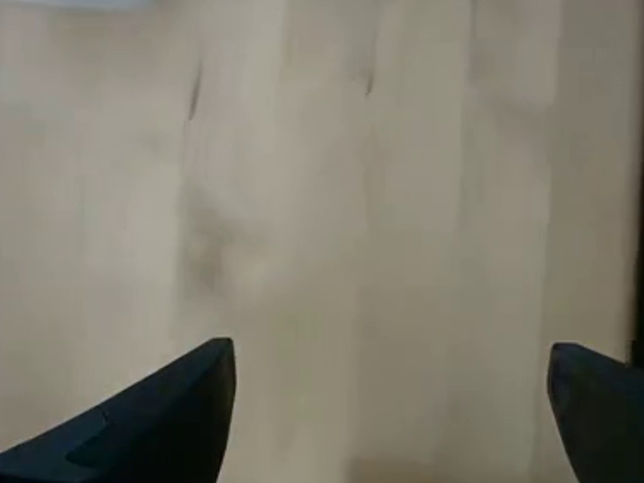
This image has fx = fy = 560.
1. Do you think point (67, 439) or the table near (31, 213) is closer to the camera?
point (67, 439)
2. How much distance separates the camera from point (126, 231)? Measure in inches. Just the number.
11.1
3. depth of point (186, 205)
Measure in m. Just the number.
0.282
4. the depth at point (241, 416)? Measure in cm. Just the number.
27.7
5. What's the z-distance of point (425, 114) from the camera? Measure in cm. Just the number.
28.7
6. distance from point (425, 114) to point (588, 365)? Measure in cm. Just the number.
21.4
